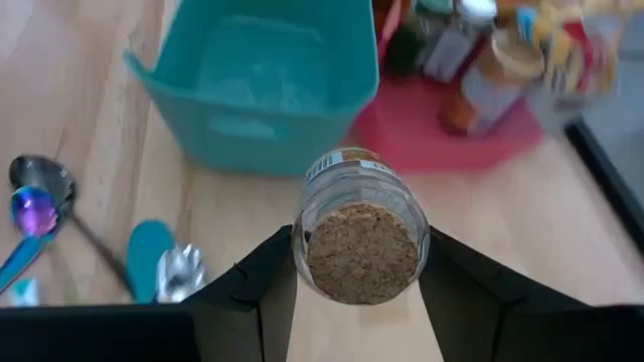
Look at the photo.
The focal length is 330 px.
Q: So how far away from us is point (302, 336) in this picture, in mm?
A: 262
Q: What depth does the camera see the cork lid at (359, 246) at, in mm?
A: 84
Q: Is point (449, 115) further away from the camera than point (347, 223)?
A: yes
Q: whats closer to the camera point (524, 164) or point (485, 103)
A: point (485, 103)
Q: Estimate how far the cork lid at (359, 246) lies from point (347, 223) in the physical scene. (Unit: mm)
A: 7
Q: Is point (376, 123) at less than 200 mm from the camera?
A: no
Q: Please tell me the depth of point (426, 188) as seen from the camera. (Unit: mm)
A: 360
